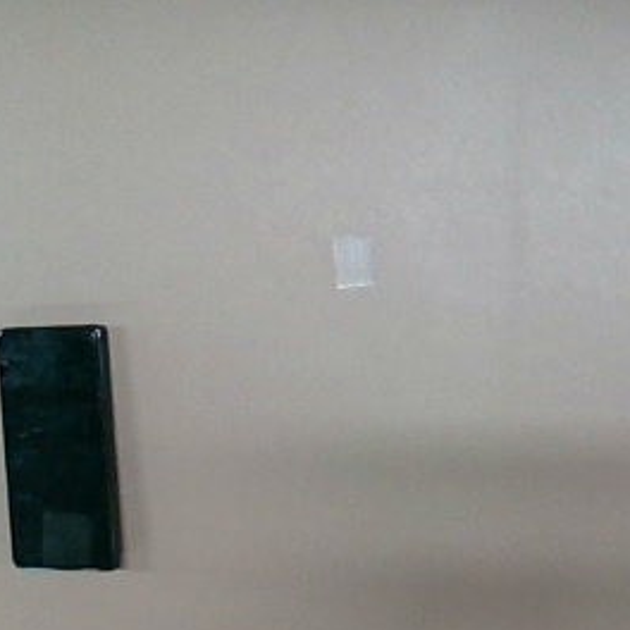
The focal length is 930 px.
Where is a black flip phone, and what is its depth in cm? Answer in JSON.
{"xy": [53, 368], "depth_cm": 58.3}
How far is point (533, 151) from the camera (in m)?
0.53
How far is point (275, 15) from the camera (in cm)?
53.8
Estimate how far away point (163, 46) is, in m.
0.55
